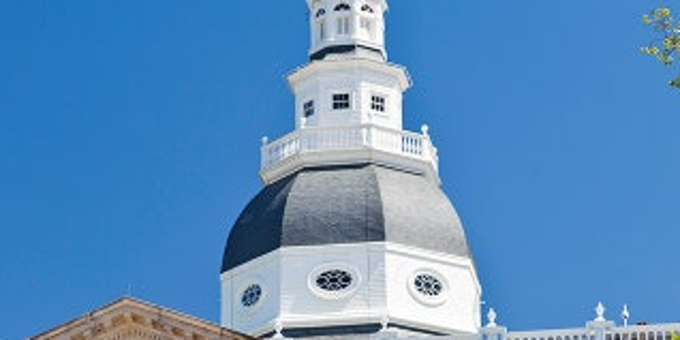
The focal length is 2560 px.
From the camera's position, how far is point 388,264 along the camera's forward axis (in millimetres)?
65292

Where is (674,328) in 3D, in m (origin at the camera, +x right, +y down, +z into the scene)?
(7.46, 3.53, 56.86)

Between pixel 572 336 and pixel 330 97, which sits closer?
pixel 572 336

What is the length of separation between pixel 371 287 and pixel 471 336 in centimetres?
715

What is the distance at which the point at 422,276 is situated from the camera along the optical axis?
216 feet

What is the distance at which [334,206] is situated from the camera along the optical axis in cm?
6632

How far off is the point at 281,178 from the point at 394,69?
15.9 ft

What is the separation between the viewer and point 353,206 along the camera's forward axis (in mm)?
66247

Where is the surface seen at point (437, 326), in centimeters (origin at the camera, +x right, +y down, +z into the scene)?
(248, 398, 6508)

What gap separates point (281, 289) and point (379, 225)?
9.99 ft

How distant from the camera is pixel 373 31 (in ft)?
236

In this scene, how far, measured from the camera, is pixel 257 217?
221 feet

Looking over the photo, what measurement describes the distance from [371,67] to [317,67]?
1502mm

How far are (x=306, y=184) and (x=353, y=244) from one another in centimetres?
256

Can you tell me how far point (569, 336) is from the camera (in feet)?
189

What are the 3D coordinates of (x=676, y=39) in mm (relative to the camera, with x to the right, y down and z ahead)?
(5581, -2162, 42314)

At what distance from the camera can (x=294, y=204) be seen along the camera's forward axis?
218 ft

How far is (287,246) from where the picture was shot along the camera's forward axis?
65640mm

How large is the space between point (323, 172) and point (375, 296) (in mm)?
4481
